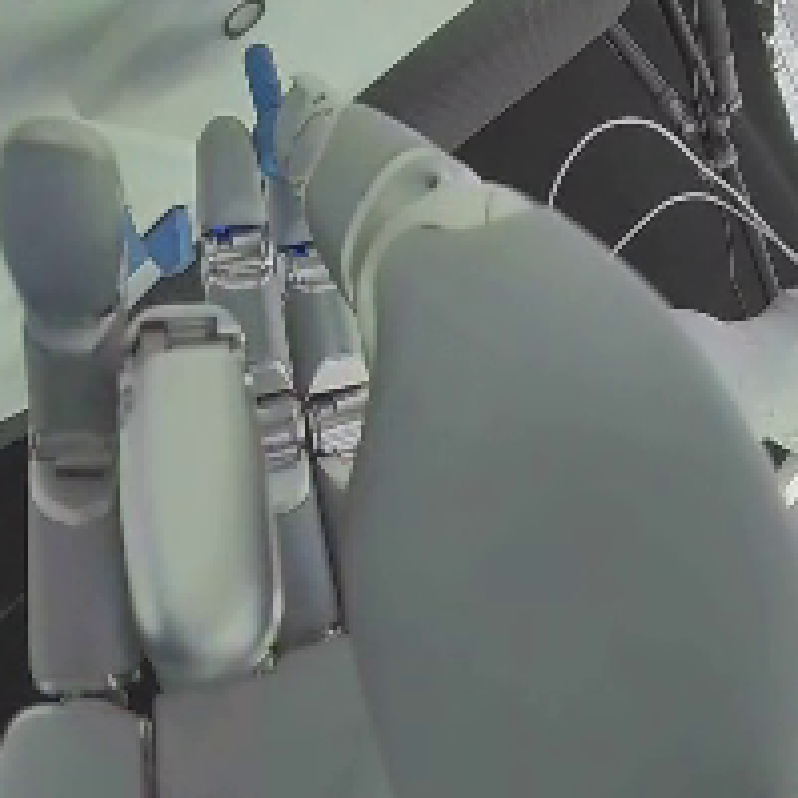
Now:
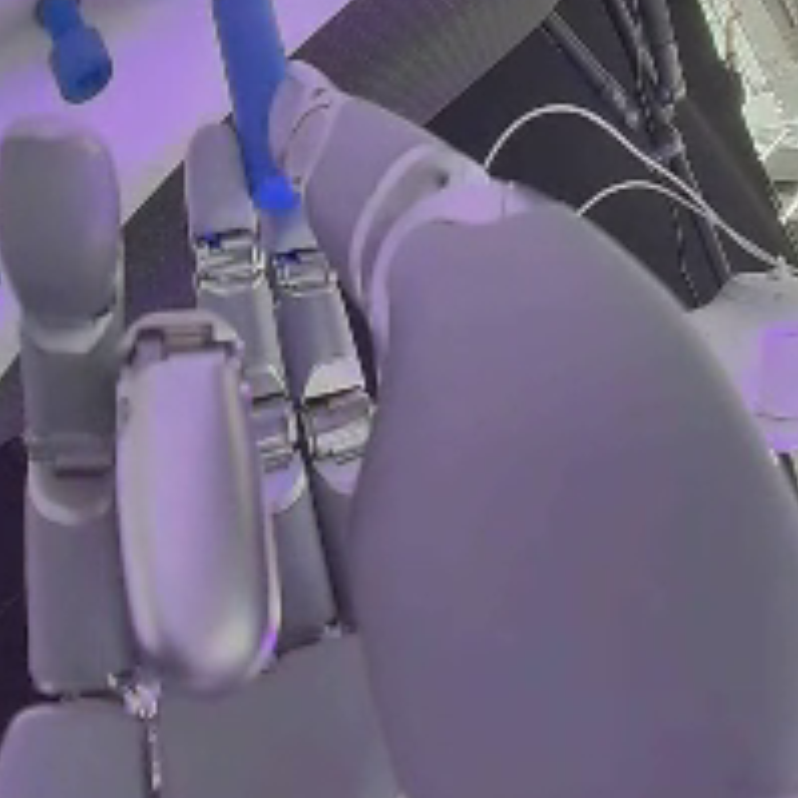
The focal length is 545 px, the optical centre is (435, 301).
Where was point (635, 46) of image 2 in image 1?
[693, 56]
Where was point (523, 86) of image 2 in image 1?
[586, 94]
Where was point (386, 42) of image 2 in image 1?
[475, 51]
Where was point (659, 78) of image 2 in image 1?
[715, 89]
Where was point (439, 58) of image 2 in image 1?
[516, 65]
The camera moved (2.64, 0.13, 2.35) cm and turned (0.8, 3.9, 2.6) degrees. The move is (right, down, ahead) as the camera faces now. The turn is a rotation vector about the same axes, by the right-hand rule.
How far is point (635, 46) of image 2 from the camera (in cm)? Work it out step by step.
Same point in image 1: (693, 56)
Lens distortion: too large to triangulate
Depth by eye ≈ 61.5 cm
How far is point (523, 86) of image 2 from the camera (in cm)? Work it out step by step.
Same point in image 1: (586, 94)
Lens distortion: too large to triangulate
Depth by eye ≈ 64.0 cm
